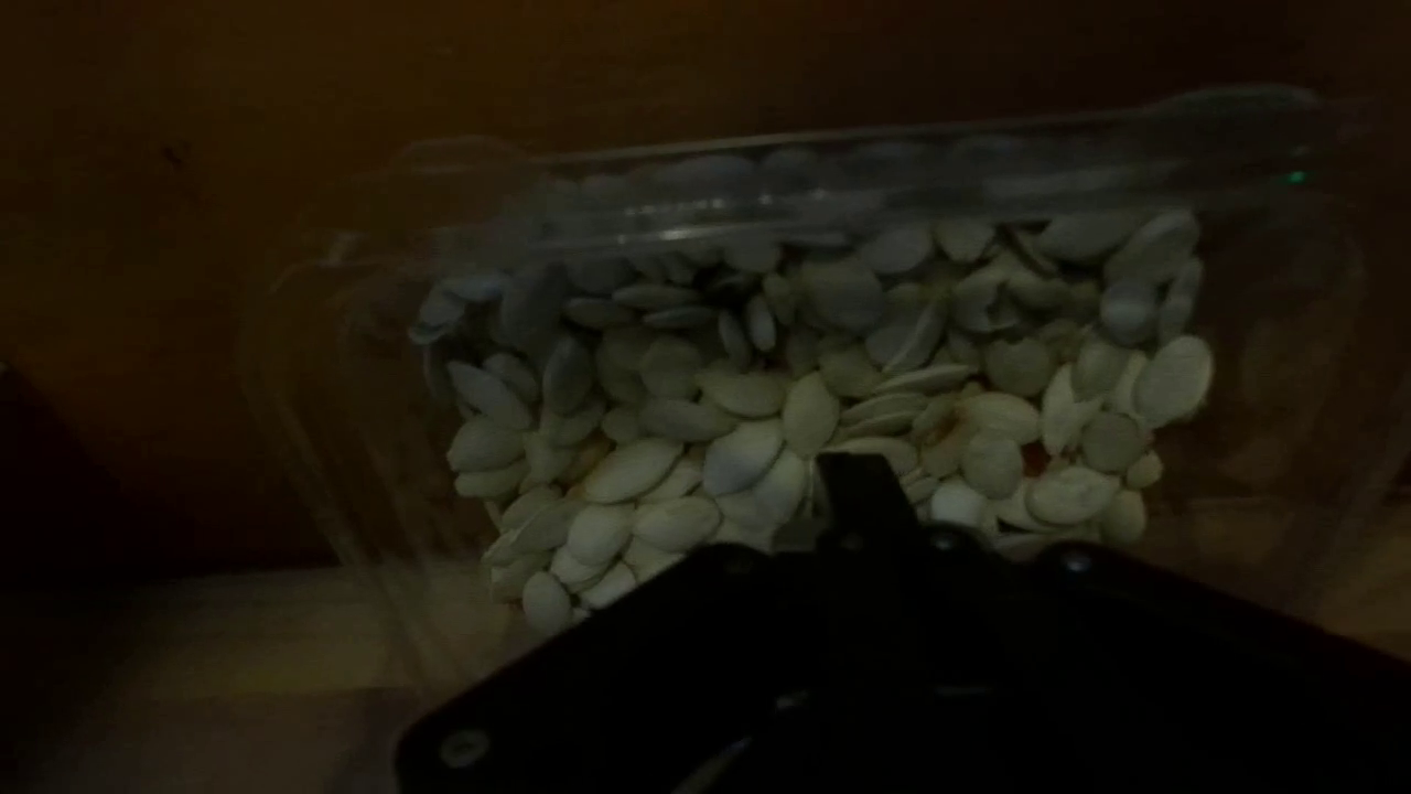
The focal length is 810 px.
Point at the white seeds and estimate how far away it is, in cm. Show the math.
Location: (744, 454)
Edge pixels: (704, 481), (782, 434)
Span in the image = sqrt((782 - 704)^2 + (481 - 434)^2) = 91 px
Actual span: about 2.0 cm
Distance from the camera = focal length * actual span / span in the image = 810 * 2.0 / 91 = 17.8 cm
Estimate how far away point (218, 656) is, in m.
0.23
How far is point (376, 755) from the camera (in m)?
0.20
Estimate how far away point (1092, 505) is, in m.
0.17
